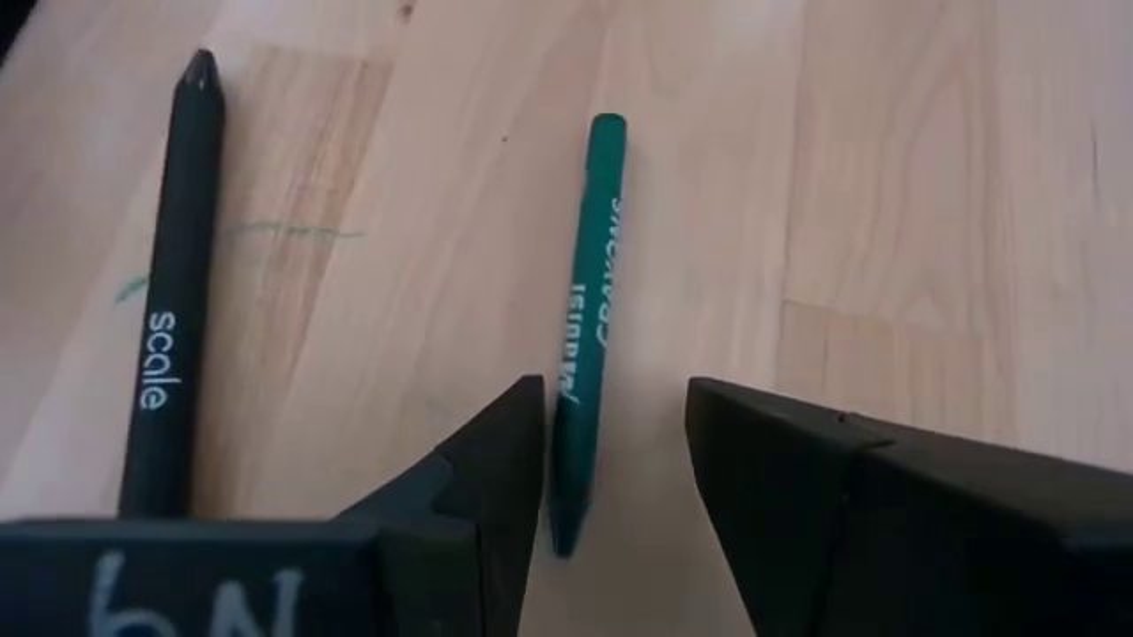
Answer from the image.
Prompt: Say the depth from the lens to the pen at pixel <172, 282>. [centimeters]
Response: 11.3 cm or so.

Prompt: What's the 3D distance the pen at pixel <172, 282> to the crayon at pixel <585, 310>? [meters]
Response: ~0.082 m

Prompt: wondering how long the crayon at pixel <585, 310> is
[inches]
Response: Around 3.6 in, longest side.

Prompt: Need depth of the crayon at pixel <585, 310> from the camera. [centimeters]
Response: It's about 11.2 cm away.

